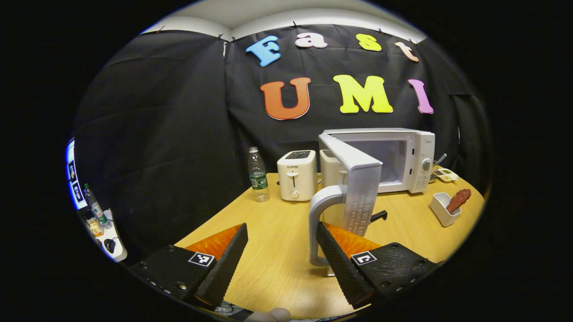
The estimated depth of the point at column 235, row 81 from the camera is 28.7in.
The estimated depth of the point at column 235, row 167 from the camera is 33.3in.
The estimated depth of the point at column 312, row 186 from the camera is 18.0in.
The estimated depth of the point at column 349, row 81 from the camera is 25.6in.
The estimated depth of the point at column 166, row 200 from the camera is 21.2in.
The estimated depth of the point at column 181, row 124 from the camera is 22.8in.
